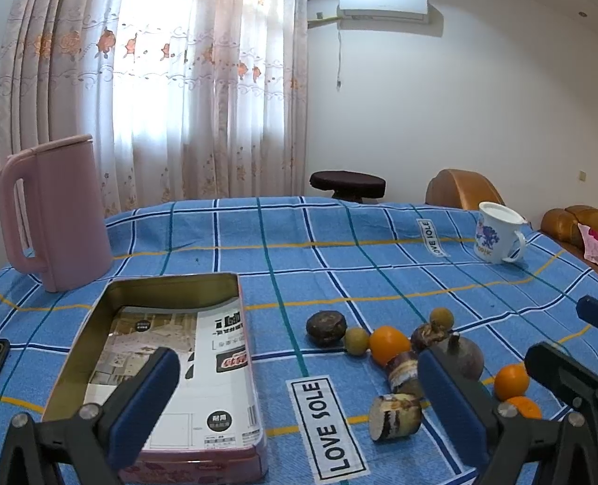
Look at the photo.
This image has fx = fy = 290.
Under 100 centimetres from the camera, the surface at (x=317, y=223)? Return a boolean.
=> True
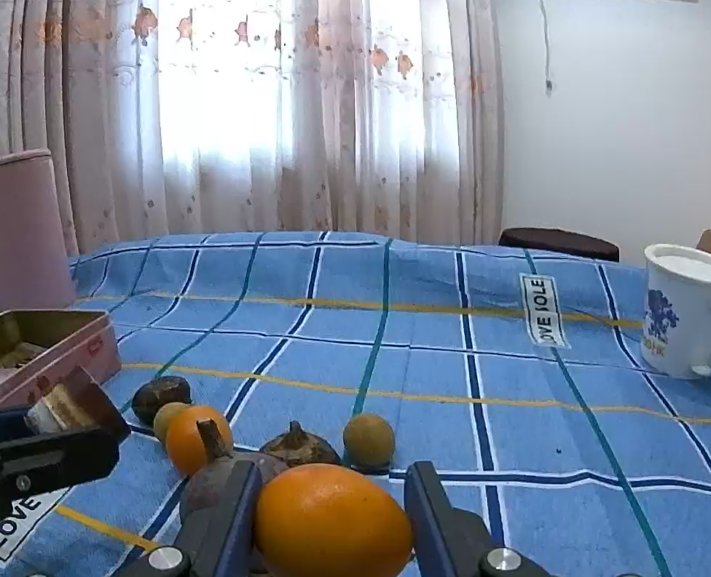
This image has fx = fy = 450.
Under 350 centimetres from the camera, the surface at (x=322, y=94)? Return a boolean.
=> True
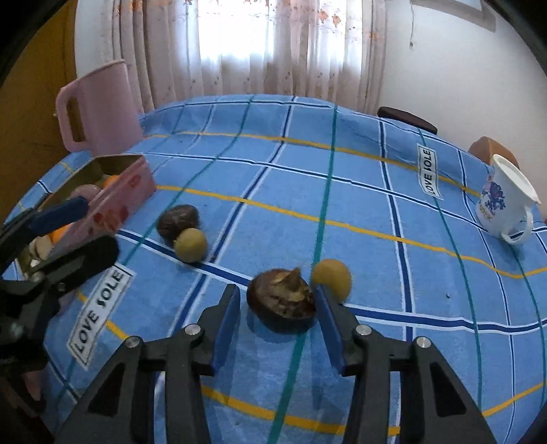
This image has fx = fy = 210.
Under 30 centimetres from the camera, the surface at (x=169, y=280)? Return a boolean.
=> True
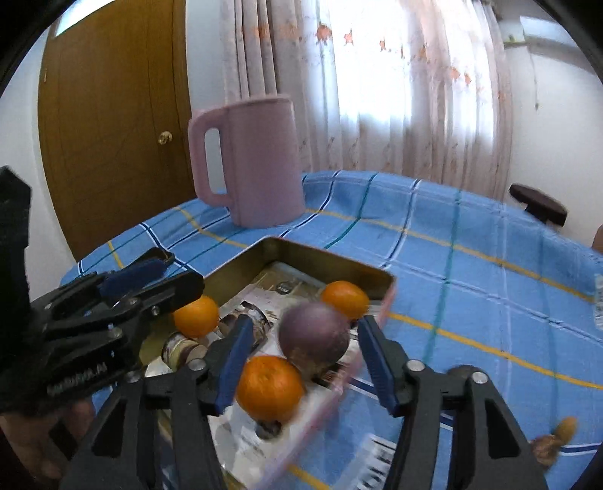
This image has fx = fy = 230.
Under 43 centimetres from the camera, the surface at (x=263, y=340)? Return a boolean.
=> True
